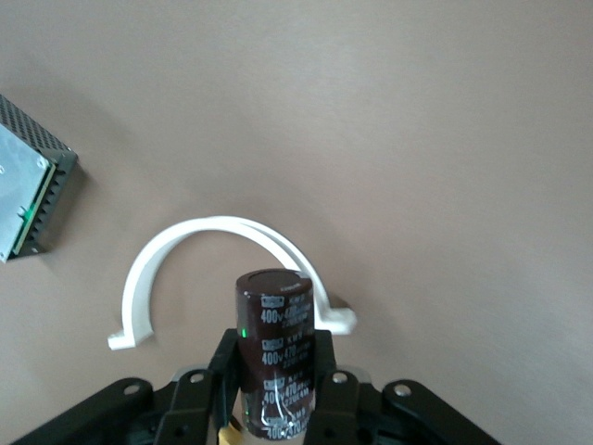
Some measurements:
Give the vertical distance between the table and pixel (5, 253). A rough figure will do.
0.04 m
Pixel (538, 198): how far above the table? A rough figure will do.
0.00 m
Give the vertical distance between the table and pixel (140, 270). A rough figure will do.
0.02 m
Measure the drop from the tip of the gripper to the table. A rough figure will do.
0.11 m
